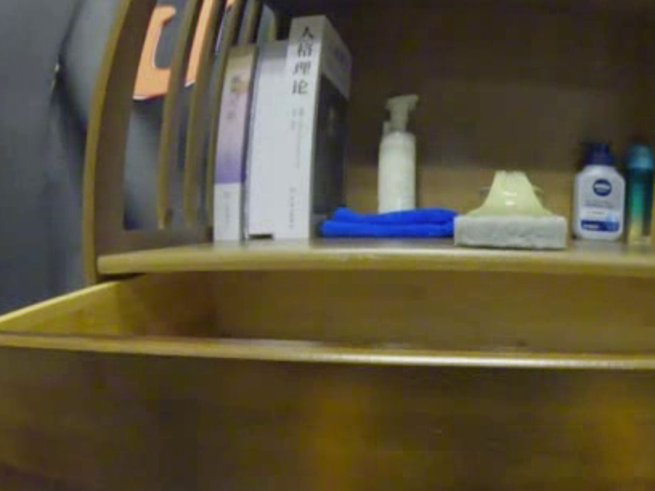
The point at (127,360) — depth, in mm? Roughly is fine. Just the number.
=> 154
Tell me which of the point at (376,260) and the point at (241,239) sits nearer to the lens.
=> point at (376,260)
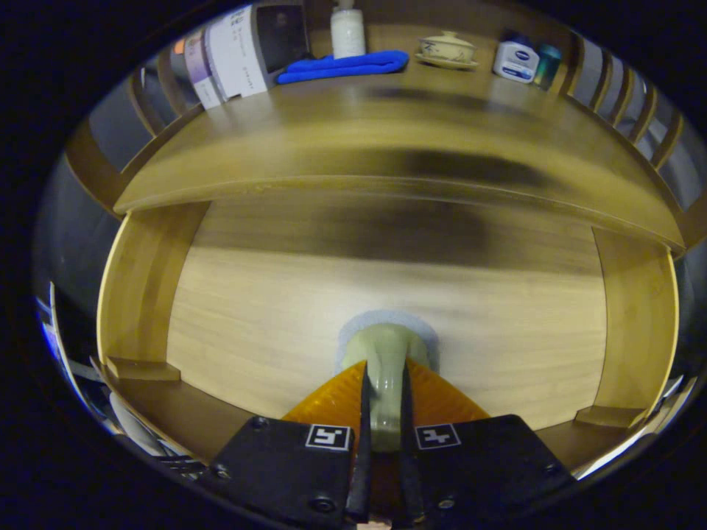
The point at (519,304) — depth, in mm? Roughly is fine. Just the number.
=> 184
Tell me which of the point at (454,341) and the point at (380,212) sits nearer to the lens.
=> point at (454,341)
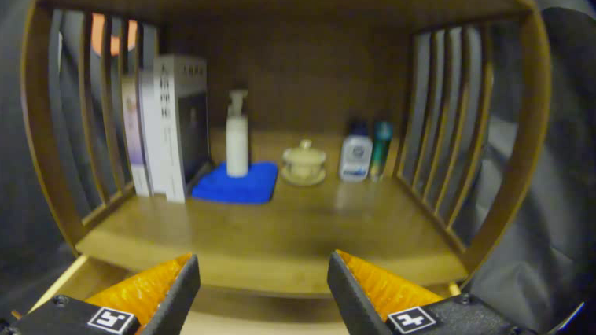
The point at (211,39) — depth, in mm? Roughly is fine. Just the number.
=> 457
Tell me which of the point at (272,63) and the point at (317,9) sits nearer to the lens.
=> point at (317,9)
